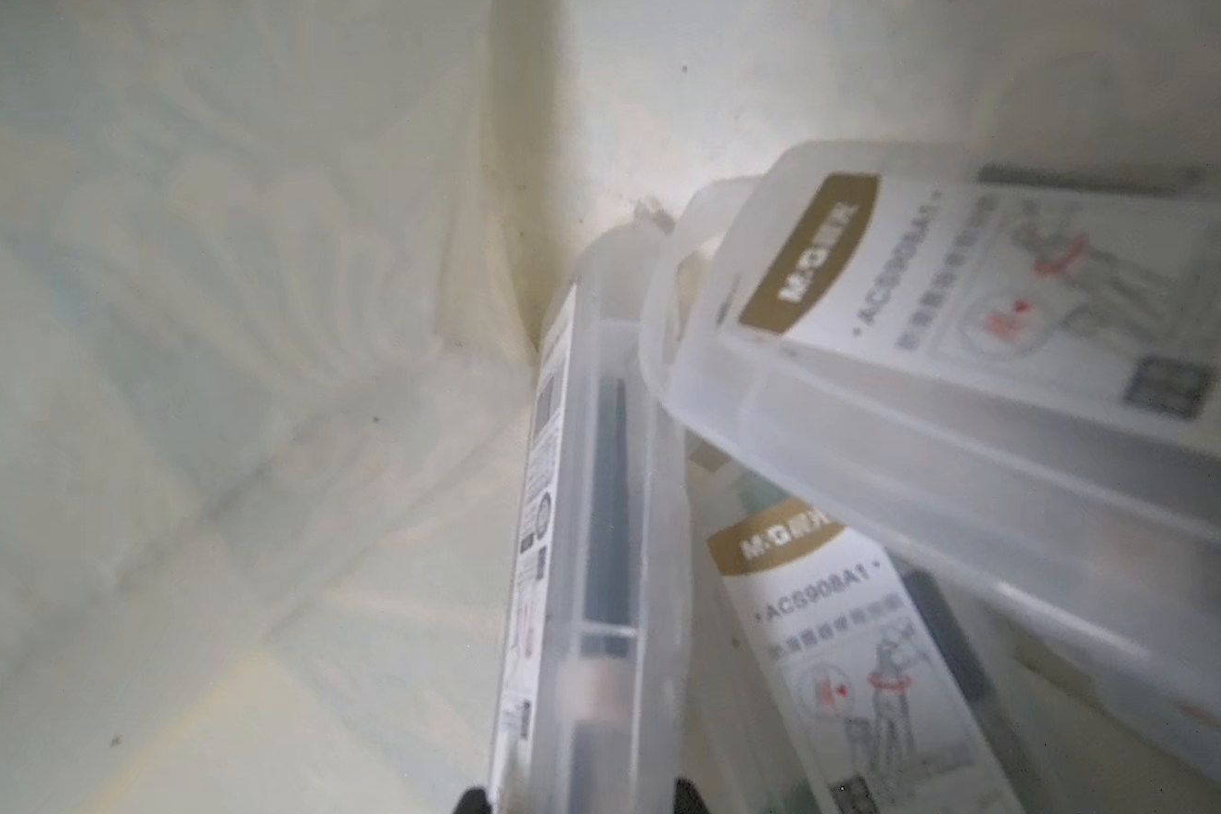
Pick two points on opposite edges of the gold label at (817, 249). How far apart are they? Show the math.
Actual size ~ 2.3 cm
Edges: (766, 330), (866, 174)
Size in pixels = sqrt((866 - 766)**2 + (330 - 174)**2) = 185 px
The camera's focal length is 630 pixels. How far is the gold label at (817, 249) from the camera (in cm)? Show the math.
Depth = focal length * actual size / size in pixels = 630 * 2.3 / 185 = 7.8 cm
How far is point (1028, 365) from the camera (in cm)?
6.3
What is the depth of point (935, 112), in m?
0.082
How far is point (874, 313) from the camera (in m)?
0.074
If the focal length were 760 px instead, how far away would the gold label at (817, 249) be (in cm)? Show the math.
Depth = focal length * actual size / size in pixels = 760 * 2.3 / 185 = 9.4 cm
